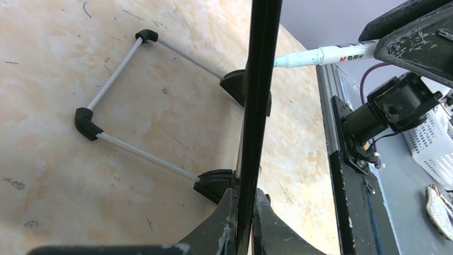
Am I, at my fingertips, closer than 200mm to the white marker at x=333, y=54? Answer yes or no. yes
